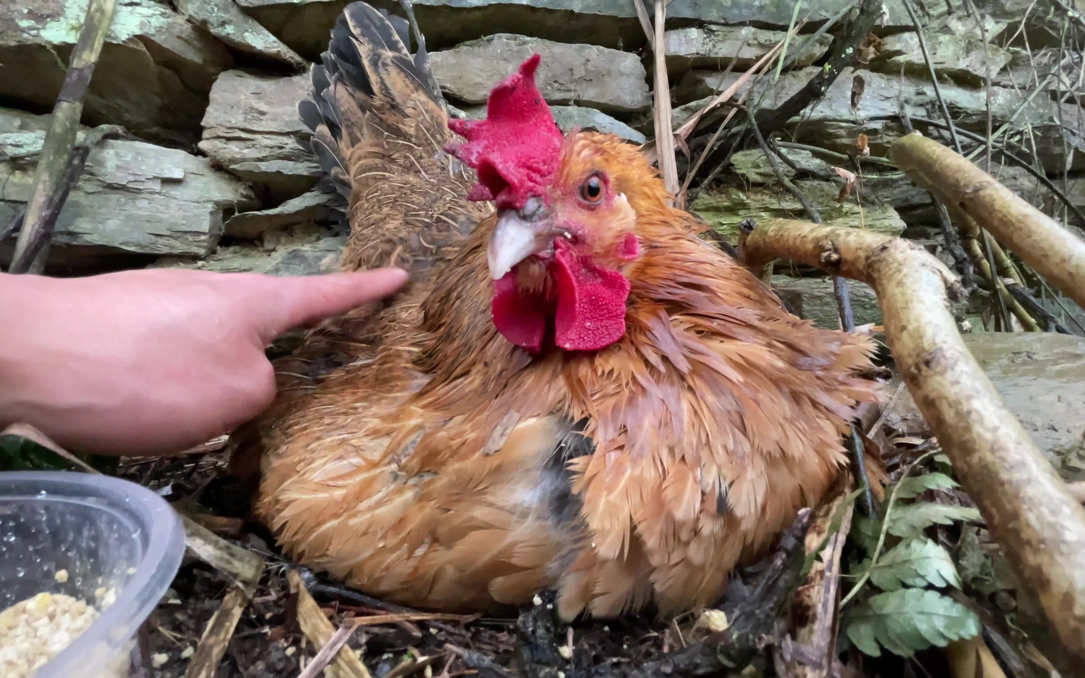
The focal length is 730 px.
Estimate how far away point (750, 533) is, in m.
0.233
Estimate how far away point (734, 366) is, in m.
0.251
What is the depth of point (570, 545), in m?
0.238
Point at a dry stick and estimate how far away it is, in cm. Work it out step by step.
Pixel: (841, 307)
Endpoints: (747, 109), (873, 512)
Size in pixels = sqrt((873 - 747)^2 + (512 - 109)^2) = 422 px
Actual size ≈ 20.4 cm
Distance from the camera = focal length * actual size / size in pixels = 730 * 20.4 / 422 = 35.3 cm
